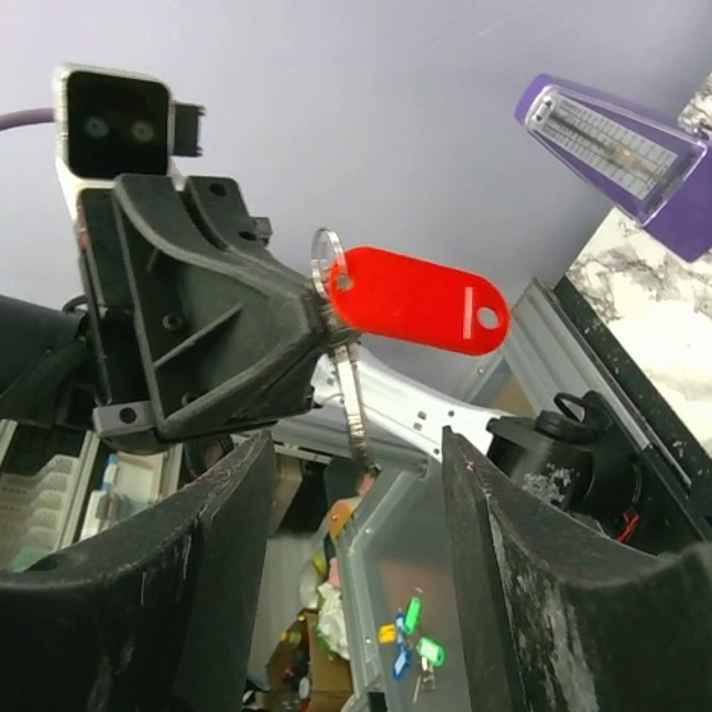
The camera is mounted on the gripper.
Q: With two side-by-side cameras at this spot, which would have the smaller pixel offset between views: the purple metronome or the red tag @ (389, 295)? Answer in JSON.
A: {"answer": "the purple metronome"}
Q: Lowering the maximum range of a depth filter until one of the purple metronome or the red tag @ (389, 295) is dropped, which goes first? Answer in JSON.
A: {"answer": "the purple metronome"}
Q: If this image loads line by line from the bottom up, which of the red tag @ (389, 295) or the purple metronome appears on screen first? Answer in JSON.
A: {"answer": "the red tag"}
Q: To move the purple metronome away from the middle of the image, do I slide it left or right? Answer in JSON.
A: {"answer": "right"}
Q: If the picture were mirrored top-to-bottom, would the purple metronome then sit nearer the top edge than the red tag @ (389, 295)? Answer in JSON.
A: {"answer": "no"}
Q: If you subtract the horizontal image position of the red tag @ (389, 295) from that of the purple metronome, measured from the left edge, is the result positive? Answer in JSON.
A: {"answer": "yes"}
